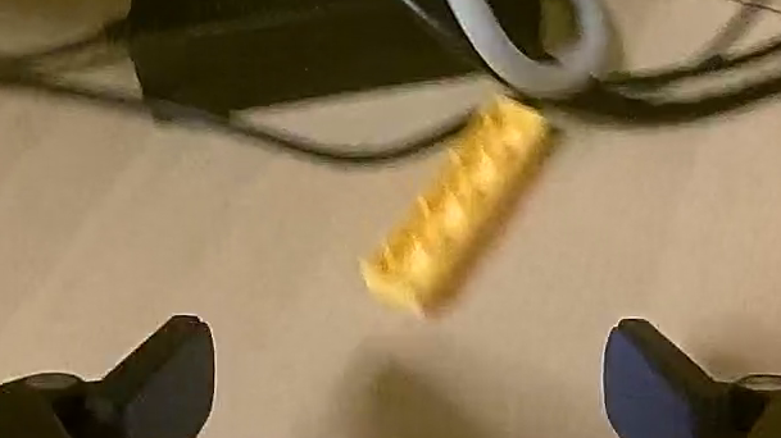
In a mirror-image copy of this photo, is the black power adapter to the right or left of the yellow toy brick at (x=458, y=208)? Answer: right
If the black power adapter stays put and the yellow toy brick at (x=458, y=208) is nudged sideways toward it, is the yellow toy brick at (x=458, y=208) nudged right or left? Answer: left
